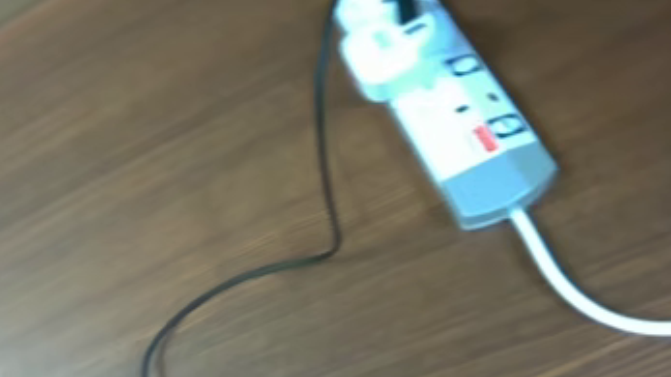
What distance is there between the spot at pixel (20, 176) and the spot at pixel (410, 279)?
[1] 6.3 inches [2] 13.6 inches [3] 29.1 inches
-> 2
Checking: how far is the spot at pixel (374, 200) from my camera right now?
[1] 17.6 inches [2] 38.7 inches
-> 1
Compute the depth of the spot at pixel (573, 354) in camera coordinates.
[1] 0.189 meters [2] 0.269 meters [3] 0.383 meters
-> 3
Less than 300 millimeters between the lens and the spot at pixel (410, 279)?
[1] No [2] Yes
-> 1
